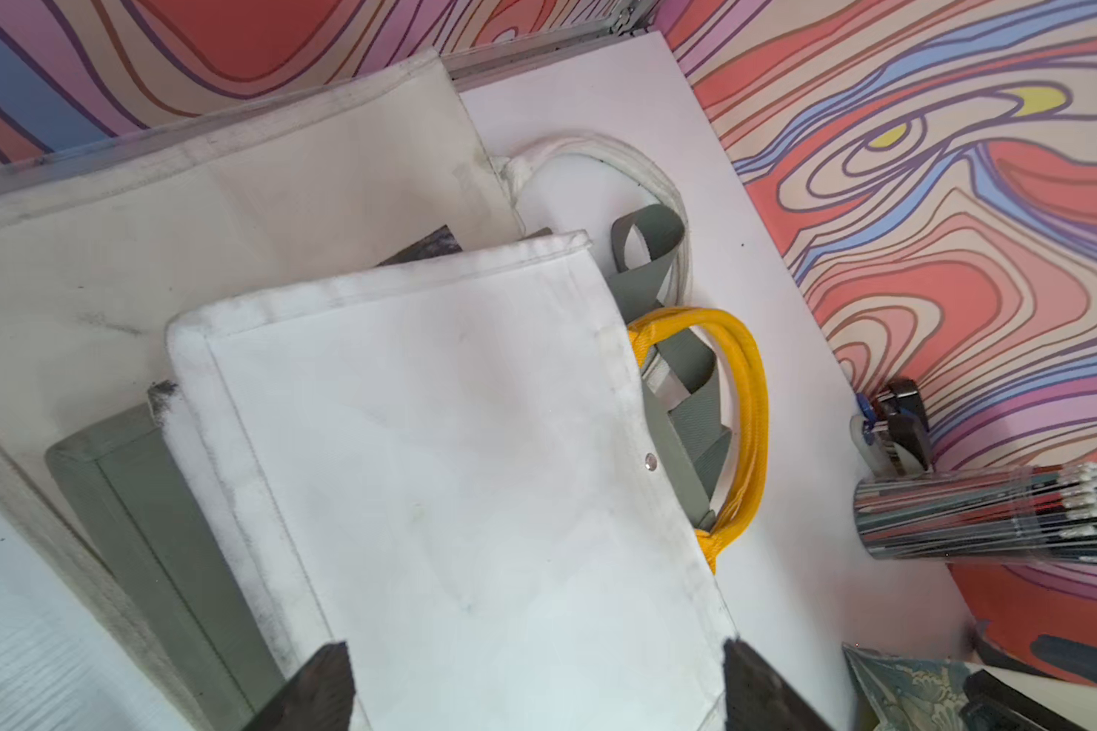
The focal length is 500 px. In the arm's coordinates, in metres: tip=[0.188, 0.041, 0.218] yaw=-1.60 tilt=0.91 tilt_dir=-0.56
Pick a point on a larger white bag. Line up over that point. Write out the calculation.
Larger white bag: pixel (125, 224)
Where the gripper would land: (345, 601)
Gap right in the image ≈ -0.108 m
Gap up in the image ≈ 0.165 m
Image right, in the arm's axes = (cos(yaw), sin(yaw)) = (cos(-1.60), sin(-1.60)) = (-0.029, -1.000)
Image up, in the arm's axes = (-sin(yaw), cos(yaw)) = (1.000, -0.029)
Move = gap right * image right + gap up * image up = -0.108 * (-0.029, -1.000) + 0.165 * (1.000, -0.029) = (0.168, 0.103) m
New position = tip + move = (0.188, 0.041) + (0.168, 0.103) = (0.356, 0.144) m
Distance to move = sqrt(0.168^2 + 0.103^2) = 0.197 m
Lined up before moving (within 0.02 m)? 0.197 >= 0.02, so no
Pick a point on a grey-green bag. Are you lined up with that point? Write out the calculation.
Grey-green bag: pixel (147, 492)
Where the gripper would land: (345, 601)
Gap right in the image ≈ -0.076 m
Gap up in the image ≈ 0.043 m
Image right, in the arm's axes = (cos(yaw), sin(yaw)) = (cos(-1.60), sin(-1.60)) = (-0.029, -1.000)
Image up, in the arm's axes = (-sin(yaw), cos(yaw)) = (1.000, -0.029)
Move = gap right * image right + gap up * image up = -0.076 * (-0.029, -1.000) + 0.043 * (1.000, -0.029) = (0.045, 0.075) m
New position = tip + move = (0.188, 0.041) + (0.045, 0.075) = (0.233, 0.116) m
Distance to move = sqrt(0.045^2 + 0.075^2) = 0.087 m
Lined up (within 0.02 m)? 0.087 >= 0.02, so no
